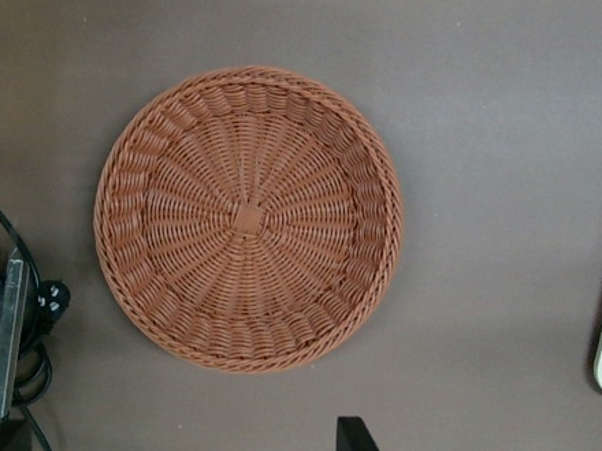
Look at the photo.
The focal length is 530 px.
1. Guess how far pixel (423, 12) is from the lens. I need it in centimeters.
About 54.7 centimeters
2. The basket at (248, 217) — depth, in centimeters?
About 53.7 centimeters
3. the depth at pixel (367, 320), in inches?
About 20.5 inches
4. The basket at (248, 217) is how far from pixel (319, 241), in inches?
About 3.0 inches
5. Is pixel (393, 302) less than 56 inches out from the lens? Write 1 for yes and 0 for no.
1
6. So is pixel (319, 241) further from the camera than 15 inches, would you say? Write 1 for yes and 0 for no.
1
